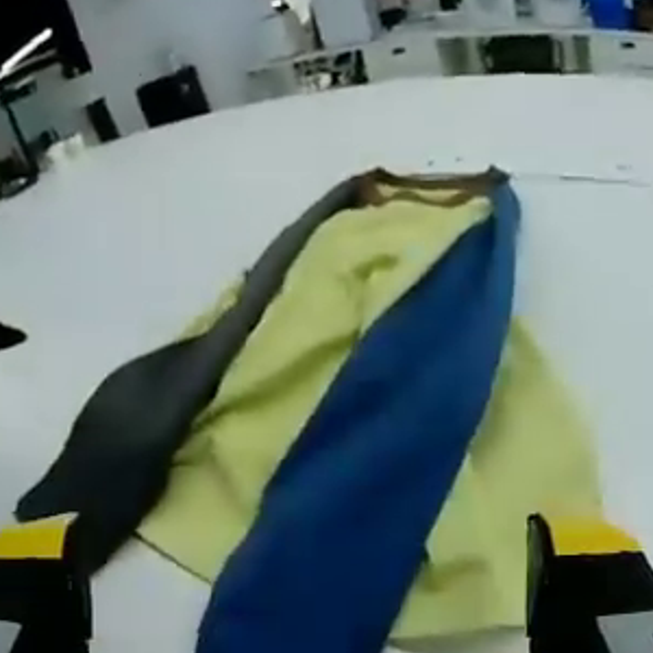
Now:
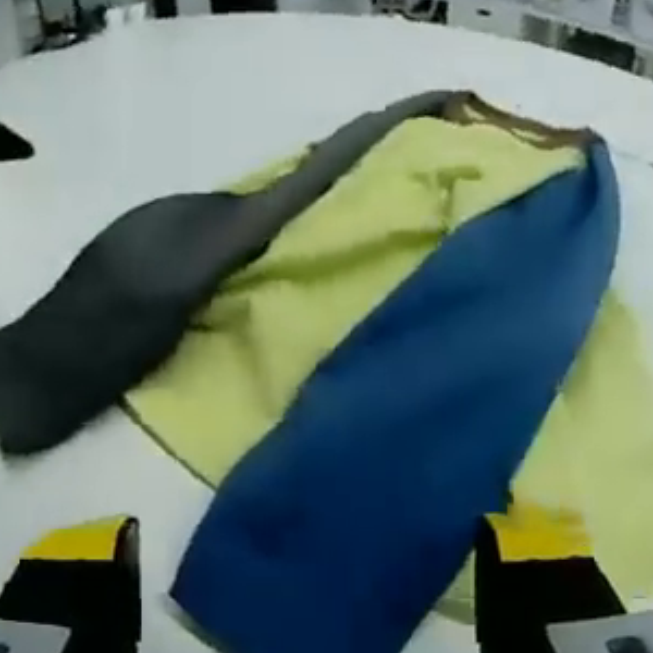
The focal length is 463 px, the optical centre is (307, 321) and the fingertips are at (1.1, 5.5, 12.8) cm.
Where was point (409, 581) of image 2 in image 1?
[366, 624]
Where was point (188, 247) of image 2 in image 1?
[159, 400]
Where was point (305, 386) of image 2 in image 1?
[265, 493]
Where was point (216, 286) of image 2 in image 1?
[186, 429]
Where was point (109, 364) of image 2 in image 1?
[120, 507]
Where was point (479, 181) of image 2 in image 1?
[391, 268]
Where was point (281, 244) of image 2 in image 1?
[230, 381]
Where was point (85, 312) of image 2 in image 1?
[92, 471]
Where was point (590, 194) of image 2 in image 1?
[489, 246]
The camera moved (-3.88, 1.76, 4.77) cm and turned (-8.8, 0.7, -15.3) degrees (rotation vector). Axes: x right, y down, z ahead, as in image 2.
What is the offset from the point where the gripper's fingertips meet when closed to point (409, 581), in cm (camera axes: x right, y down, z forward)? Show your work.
Match in image 1: (366, 624)
Lens distortion: too large to triangulate
Estimated depth ≈ 12.0 cm
Right of the camera ≈ 3.1 cm
Down from the camera ≈ 7.8 cm
From the fingertips = (right, down, depth) - fingertips = (3.1, 7.8, 12.0) - (1.1, 5.5, 12.8) = (2.0, 2.3, -0.8) cm
Between the fingers? no
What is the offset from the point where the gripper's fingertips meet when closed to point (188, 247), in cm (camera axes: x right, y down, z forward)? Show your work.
Match in image 1: (159, 400)
Lens distortion: too large to triangulate
Estimated depth ≈ 20.5 cm
Right of the camera ≈ -5.5 cm
Down from the camera ≈ -3.4 cm
From the fingertips = (right, down, depth) - fingertips = (-5.5, -3.4, 20.5) - (1.1, 5.5, 12.8) = (-6.6, -8.9, 7.7) cm
Between the fingers? no
